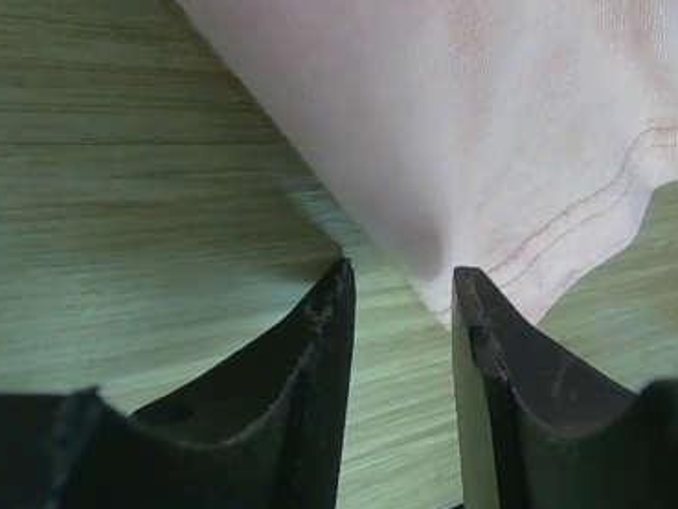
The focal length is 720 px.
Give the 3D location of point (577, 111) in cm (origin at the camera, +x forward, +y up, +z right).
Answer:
(15.2, 3.1, 5.2)

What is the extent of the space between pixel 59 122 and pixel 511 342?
68 mm

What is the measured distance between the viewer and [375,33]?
112mm

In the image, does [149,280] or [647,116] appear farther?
[647,116]

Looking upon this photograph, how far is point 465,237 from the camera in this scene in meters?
0.16

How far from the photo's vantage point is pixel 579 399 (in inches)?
3.10

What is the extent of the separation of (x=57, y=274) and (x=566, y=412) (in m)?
0.08

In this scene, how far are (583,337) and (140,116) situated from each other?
18.6 cm

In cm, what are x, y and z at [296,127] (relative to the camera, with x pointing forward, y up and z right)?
(11.8, 2.1, -0.7)

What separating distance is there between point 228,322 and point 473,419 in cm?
5.7

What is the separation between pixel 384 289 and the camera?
0.16m

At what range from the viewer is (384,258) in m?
0.15

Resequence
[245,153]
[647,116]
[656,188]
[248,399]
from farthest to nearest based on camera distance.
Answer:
[656,188] → [647,116] → [245,153] → [248,399]

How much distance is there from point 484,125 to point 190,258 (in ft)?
0.20

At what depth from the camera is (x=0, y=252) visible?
0.11 metres

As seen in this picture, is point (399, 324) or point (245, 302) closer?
point (245, 302)

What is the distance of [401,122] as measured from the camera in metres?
0.13

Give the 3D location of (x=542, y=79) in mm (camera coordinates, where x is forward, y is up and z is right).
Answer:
(139, 35, 41)

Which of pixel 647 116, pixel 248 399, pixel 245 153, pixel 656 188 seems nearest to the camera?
pixel 248 399

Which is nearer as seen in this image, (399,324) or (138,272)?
(138,272)

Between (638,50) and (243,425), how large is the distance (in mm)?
120

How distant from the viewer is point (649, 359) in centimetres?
30.2

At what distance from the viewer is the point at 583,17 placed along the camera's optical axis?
133 mm
